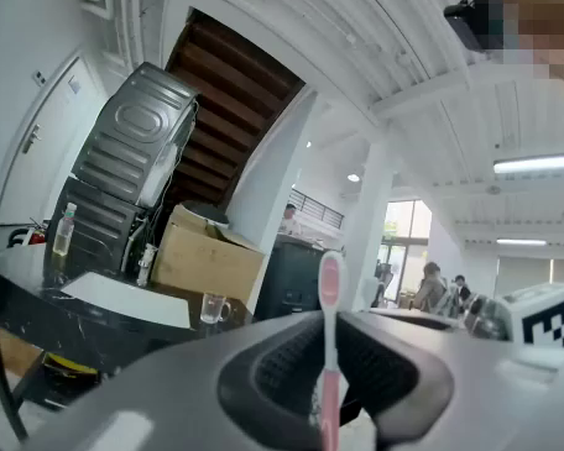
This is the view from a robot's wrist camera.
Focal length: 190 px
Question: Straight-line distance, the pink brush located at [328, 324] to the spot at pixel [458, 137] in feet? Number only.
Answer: 8.8

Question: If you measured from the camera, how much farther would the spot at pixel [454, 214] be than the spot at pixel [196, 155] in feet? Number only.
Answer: 2.2

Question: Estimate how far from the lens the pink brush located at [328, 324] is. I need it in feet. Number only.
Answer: 0.3

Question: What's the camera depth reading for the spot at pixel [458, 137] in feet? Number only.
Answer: 4.8

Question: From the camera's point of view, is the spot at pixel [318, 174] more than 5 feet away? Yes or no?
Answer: Yes.

